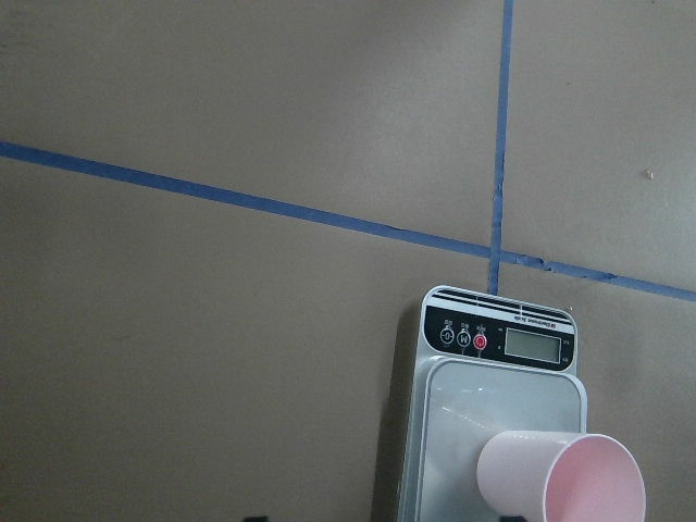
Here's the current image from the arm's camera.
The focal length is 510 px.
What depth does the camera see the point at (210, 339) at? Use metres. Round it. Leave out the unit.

0.35

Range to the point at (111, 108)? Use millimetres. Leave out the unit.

346

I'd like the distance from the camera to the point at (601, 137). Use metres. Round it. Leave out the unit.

0.50

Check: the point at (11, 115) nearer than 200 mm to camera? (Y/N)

N

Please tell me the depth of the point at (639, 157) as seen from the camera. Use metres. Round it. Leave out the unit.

0.51

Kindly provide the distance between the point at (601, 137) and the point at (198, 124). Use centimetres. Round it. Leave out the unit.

38

